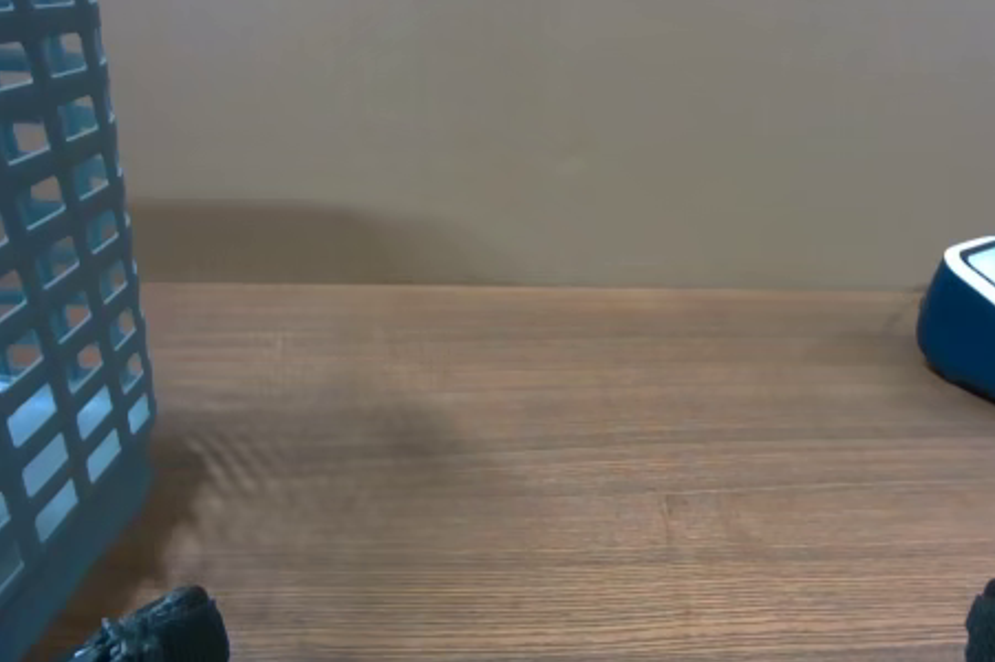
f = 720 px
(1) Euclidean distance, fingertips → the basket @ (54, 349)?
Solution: 27.2 cm.
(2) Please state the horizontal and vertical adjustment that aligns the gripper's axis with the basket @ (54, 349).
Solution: 20.6 cm left, 3.8 cm down.
